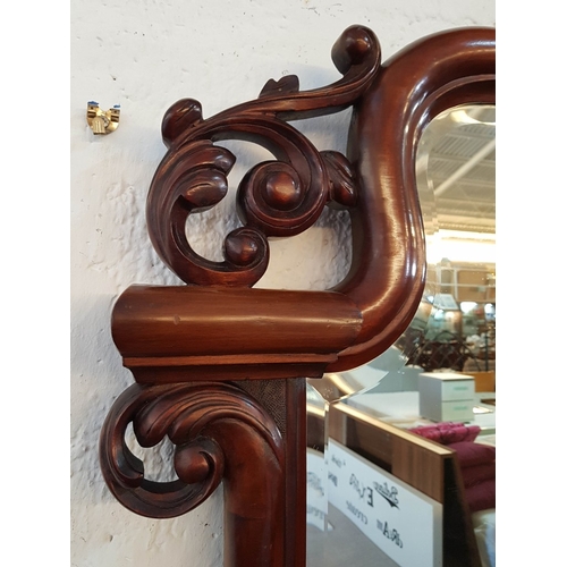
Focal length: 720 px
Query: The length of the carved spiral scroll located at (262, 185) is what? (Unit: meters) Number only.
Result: 0.310
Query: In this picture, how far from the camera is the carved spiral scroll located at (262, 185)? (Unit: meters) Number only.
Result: 0.744
